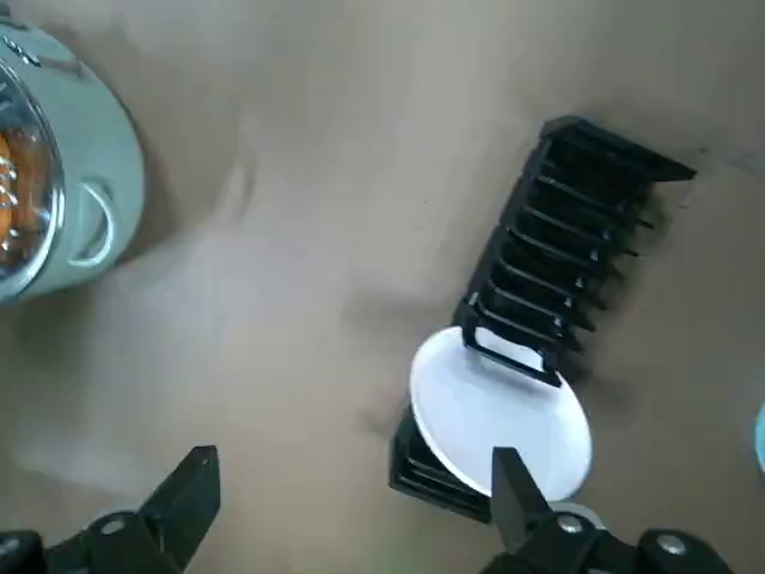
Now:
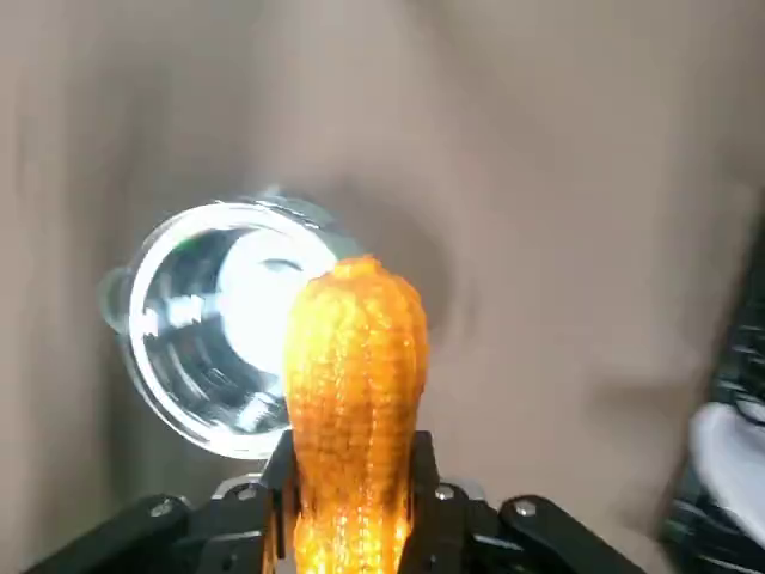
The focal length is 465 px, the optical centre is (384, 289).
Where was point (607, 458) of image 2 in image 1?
[358, 364]
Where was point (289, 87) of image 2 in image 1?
out of view
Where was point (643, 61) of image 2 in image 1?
out of view
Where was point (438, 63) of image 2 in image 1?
out of view
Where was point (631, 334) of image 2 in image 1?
[396, 250]
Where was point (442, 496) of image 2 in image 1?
on the gripper
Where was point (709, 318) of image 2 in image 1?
[468, 247]
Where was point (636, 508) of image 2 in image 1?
[377, 412]
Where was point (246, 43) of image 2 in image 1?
out of view
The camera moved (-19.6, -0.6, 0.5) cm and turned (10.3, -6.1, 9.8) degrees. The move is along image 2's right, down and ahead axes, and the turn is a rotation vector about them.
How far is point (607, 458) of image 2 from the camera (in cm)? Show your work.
In image 1: (358, 364)
Lens distortion: small
Corrected for the turn = (358, 364) rotated by (-10.3, 6.1, -9.8) degrees = (429, 452)
Parallax in x = 429 - 607 = -178 px
Pixels from centre = 429 - 384 = 45 px
Depth = (focal length * move right - pixels from centre * move ahead) / parallax = (465 * (-19.6) - 45 * 0.5) / (-178) = (-9114 - 22.5) / (-178) = -9136.5 / (-178) = 51.3 cm
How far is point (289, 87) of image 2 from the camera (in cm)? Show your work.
In image 1: out of view, so can't triangulate
Depth by eye: about 52.5 cm
